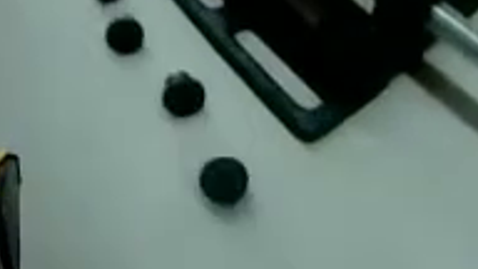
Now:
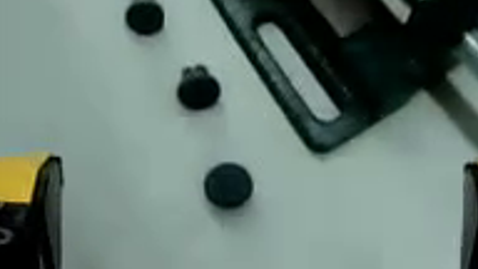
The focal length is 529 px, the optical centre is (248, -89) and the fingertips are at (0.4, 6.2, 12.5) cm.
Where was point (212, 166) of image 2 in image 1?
[206, 163]
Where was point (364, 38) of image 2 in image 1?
[337, 29]
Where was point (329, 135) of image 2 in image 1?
[317, 124]
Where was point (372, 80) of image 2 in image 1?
[351, 69]
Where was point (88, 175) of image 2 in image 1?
[83, 185]
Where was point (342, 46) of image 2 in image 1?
[317, 39]
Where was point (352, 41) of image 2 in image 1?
[325, 32]
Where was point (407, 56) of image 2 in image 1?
[382, 44]
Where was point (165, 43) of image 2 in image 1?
[146, 58]
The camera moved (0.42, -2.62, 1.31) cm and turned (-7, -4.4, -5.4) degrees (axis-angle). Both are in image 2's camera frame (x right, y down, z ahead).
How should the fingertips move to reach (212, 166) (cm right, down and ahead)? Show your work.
Match in image 1: (206, 163)
Lens distortion: significant, but it mostly cancels in the depth
With the camera's turn undone = (206, 163) rotated by (7, 4.4, 5.4) degrees = (228, 84)
Shift in y = 84 - 166 = -82 px
Pixels from centre = 84 - (-89) = 173 px
Depth = (focal length * move down - pixels from centre * move ahead) / shift = (529 * (-2.62) - 173 * 1.31) / (-82) = (-1385.98 - 226.63) / (-82) = -1612.61 / (-82) = 19.7 cm
Right of the camera: about -1.5 cm
Down from the camera: about 10.3 cm
Offset = (right, down, depth) - fingertips = (-1.5, 10.3, 19.7) - (0.4, 6.2, 12.5) = (-1.9, 4.1, 7.2) cm
Is that point where the fingertips would close? no
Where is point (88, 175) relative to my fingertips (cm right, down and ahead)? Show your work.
Match in image 1: (83, 185)
Lens distortion: significant, but it mostly cancels in the depth
With the camera's turn undone = (83, 185) rotated by (7, 4.4, 5.4) degrees = (114, 89)
Shift in y = 89 - 175 = -86 px
Pixels from centre = 89 - (-89) = 178 px
Depth = (focal length * move down - pixels from centre * move ahead) / shift = (529 * (-2.62) - 178 * 1.31) / (-86) = (-1385.98 - 233.18) / (-86) = -1619.16 / (-86) = 18.8 cm
Right of the camera: about -6.5 cm
Down from the camera: about 10.7 cm
Offset = (right, down, depth) - fingertips = (-6.5, 10.7, 18.8) - (0.4, 6.2, 12.5) = (-6.9, 4.5, 6.3) cm
Is that point where the fingertips would close? no
